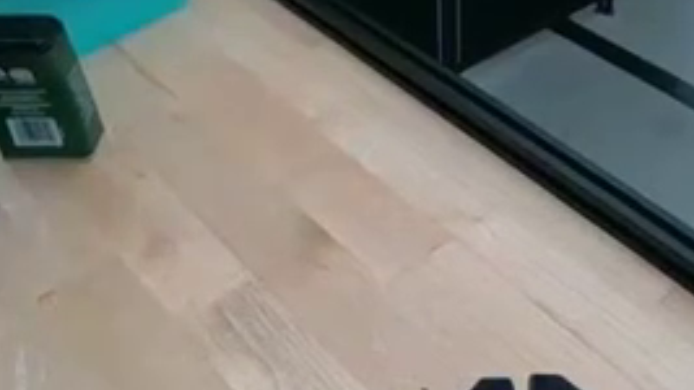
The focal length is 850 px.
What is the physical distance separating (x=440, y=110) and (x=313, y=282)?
0.503ft

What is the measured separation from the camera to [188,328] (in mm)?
426

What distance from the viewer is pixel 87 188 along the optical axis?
1.678 feet

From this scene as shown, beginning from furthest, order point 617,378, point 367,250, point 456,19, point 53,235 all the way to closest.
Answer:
1. point 456,19
2. point 53,235
3. point 367,250
4. point 617,378

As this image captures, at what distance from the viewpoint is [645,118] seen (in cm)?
176.7

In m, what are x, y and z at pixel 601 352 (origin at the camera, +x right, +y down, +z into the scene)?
(0.121, 0.075, 0.386)

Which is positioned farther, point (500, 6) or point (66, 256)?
point (500, 6)

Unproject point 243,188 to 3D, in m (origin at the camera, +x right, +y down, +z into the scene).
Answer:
(-0.058, -0.003, 0.498)

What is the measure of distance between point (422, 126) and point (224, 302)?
0.170 m

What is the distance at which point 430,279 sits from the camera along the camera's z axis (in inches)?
16.96

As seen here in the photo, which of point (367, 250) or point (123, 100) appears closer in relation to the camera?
point (367, 250)

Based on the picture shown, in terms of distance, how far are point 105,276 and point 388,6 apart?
1335mm

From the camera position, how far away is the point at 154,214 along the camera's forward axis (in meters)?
0.489

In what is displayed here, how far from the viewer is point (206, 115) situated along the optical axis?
1.808ft

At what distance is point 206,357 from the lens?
1.347 feet

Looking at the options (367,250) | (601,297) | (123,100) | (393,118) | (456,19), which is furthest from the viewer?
(456,19)

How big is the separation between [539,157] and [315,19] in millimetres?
217

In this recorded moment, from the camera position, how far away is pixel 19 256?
1.559 feet

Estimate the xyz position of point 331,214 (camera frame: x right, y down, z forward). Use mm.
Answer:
(-7, 12, 474)

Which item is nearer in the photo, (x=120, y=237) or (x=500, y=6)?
(x=120, y=237)

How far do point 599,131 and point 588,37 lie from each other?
0.363 m

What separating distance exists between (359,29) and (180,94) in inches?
5.01

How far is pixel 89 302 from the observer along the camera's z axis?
17.49 inches
